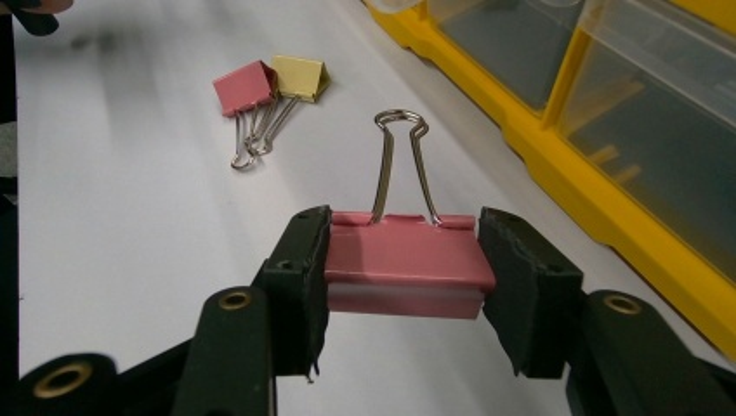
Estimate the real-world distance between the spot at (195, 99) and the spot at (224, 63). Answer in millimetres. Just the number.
43
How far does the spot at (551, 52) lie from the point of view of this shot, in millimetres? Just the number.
170
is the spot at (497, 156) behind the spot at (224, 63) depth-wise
no
